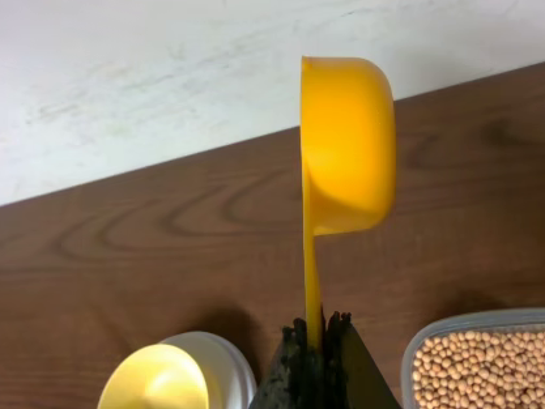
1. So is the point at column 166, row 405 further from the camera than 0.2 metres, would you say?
Yep.
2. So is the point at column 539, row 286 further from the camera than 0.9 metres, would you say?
Nope.
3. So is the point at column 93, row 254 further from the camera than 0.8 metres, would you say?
Nope.
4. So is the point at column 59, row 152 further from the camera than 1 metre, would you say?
Nope.
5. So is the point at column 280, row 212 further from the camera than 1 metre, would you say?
Nope.
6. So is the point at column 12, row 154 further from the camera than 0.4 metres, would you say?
Yep.
